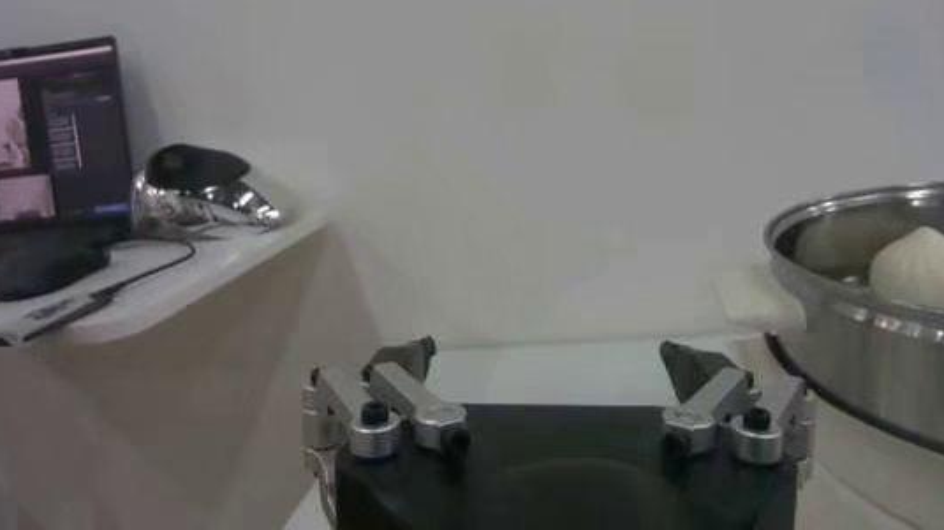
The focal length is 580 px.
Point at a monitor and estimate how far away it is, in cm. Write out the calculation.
Location: (44, 147)
Opposite edges: (34, 47), (48, 225)
Apparent size = √((48 − 34)² + (225 − 47)²) = 179 px
Physical size ≈ 23.4 cm
Depth = focal length × physical size ÷ apparent size = 580 × 23.4 ÷ 179 = 75.8 cm
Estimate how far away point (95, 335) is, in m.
0.447
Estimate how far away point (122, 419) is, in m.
0.876
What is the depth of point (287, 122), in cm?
75.1
